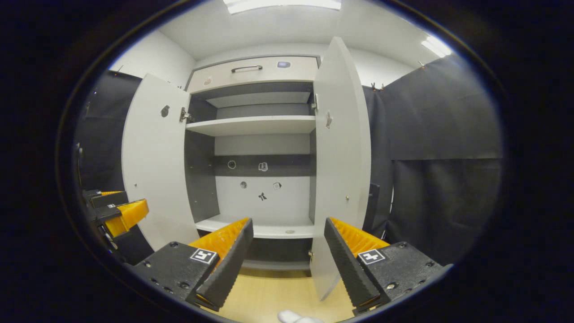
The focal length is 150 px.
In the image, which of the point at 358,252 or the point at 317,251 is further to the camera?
the point at 317,251

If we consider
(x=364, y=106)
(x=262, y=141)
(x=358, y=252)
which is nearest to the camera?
(x=358, y=252)

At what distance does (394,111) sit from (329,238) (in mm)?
1256

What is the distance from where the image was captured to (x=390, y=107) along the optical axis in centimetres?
89.7

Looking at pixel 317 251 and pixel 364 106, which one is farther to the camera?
pixel 317 251

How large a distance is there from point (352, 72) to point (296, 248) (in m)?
0.72

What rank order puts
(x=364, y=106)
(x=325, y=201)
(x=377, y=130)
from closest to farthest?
(x=364, y=106), (x=325, y=201), (x=377, y=130)

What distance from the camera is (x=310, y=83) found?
42.2 centimetres

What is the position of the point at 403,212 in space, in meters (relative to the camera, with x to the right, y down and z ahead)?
(0.918, 0.432, 0.806)

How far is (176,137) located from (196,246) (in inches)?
18.38

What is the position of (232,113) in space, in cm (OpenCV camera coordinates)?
(-30.2, -31.7, 69.1)

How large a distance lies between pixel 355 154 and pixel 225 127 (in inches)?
18.17

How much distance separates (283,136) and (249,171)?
280mm

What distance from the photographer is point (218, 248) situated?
0.267 feet

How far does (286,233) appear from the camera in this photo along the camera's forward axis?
481 mm

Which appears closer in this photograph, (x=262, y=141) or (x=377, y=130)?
(x=262, y=141)

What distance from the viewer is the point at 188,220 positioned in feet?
1.36

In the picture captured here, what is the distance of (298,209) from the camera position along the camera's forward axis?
0.78 meters

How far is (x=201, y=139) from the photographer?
55.9 cm

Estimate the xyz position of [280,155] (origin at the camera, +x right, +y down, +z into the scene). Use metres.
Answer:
(-0.039, -0.056, 0.750)

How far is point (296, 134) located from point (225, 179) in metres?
0.48

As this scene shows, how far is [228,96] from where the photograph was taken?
1.710 ft

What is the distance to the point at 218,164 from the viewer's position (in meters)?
0.73
